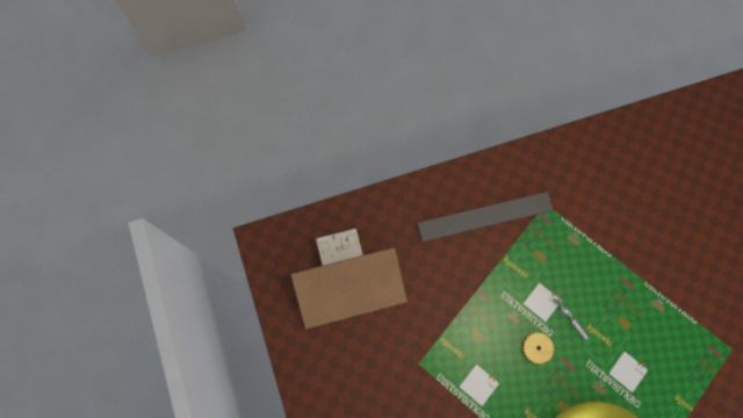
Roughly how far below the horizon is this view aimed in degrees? 76
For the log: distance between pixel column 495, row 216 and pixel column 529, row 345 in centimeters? 21.8
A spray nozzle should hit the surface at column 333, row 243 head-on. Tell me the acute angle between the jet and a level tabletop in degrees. 90
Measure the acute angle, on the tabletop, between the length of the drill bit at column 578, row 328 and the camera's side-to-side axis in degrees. 55
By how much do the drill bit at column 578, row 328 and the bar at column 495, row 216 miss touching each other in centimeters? 14.0
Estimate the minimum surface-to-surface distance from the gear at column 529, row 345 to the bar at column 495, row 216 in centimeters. 18.8
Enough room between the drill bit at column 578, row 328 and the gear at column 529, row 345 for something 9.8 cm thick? no
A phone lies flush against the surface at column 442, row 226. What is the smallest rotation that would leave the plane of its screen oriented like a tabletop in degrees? 0
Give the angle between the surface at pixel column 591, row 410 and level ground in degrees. 22
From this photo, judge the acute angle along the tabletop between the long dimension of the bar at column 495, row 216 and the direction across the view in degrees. 14
